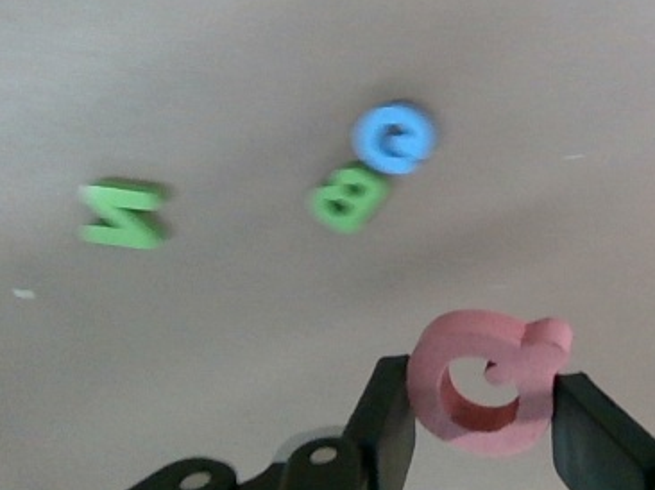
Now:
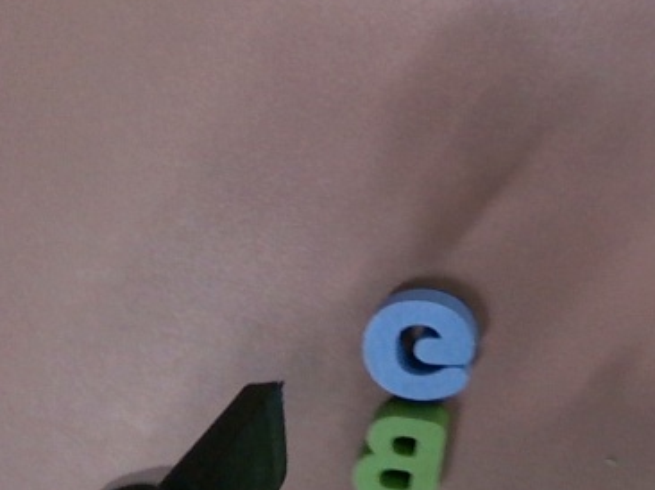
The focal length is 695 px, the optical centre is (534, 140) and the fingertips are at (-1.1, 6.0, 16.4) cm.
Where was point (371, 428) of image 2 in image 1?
[334, 172]
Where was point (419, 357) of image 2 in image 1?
[387, 145]
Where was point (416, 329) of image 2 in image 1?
[393, 128]
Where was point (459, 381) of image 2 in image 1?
[406, 168]
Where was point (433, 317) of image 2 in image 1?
[408, 126]
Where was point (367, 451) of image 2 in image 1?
[324, 185]
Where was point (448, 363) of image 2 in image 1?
[404, 156]
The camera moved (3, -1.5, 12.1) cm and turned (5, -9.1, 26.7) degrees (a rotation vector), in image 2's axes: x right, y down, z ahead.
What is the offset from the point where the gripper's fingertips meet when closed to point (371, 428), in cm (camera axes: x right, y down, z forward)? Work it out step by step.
In image 1: (334, 172)
Lens distortion: small
With the camera's turn undone = (334, 172) rotated by (-5, 9.1, -26.7) degrees = (492, 290)
Disparity in y = 290 - 428 = -138 px
Pixels from centre = 290 - 140 = 150 px
Depth = (focal length * move down - pixels from centre * move ahead) / disparity = (695 * (-1.5) - 150 * 12.1) / (-138) = (-1042.5 - 1815) / (-138) = -2857.5 / (-138) = 20.7 cm
Right of the camera = (x - centre x) * depth / focal length = (371 - 534) * 20.7 / 695 = -4.9 cm
Down from the camera = (y - centre y) * depth / focal length = (428 - 140) * 20.7 / 695 = 8.6 cm
From the fingertips = (right, down, depth) - fingertips = (-4.9, 8.6, 20.7) - (-1.1, 6.0, 16.4) = (-3.8, 2.6, 4.3) cm
If I closed now, would that point be between the fingertips? no
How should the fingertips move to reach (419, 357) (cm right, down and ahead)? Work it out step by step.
In image 1: (387, 145)
Lens distortion: small
With the camera's turn undone = (387, 145) rotated by (-5, 9.1, -26.7) degrees = (526, 243)
Disparity in y = 243 - 357 = -114 px
Pixels from centre = 243 - 140 = 103 px
Depth = (focal length * move down - pixels from centre * move ahead) / disparity = (695 * (-1.5) - 103 * 12.1) / (-114) = (-1042.5 - 1246.3) / (-114) = -2288.8 / (-114) = 20.1 cm
Right of the camera = (x - centre x) * depth / focal length = (419 - 534) * 20.1 / 695 = -3.3 cm
Down from the camera = (y - centre y) * depth / focal length = (357 - 140) * 20.1 / 695 = 6.3 cm
From the fingertips = (right, down, depth) - fingertips = (-3.3, 6.3, 20.1) - (-1.1, 6.0, 16.4) = (-2.2, 0.3, 3.7) cm
If I closed now, would that point be between the fingertips? no
